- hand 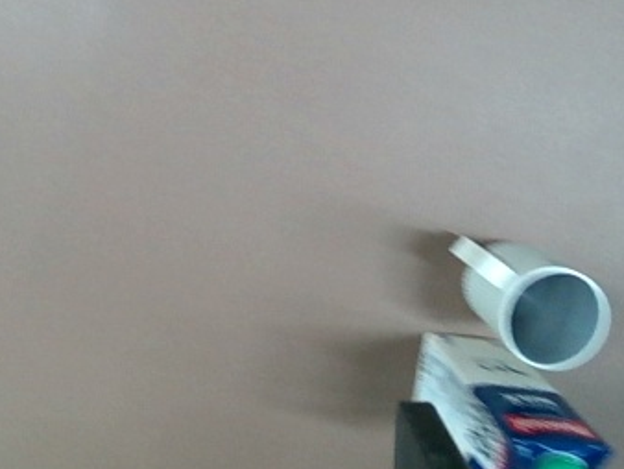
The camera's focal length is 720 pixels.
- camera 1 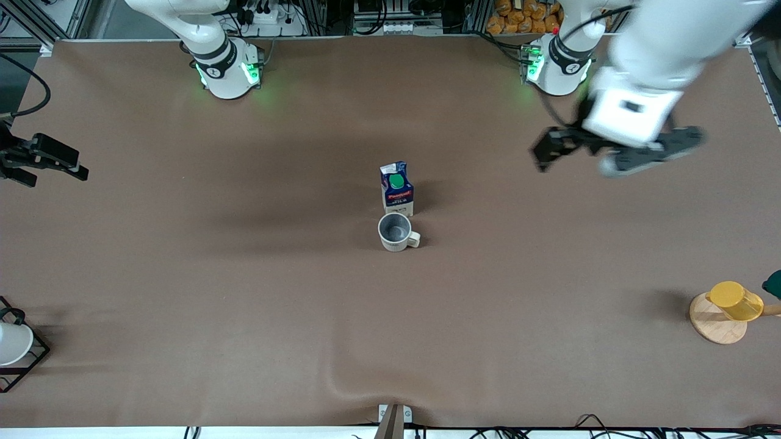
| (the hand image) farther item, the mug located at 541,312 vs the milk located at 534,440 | The mug |
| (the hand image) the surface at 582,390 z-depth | 715 millimeters |
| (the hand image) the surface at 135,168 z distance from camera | 612 millimeters |
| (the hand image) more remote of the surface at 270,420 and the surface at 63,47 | The surface at 270,420 |
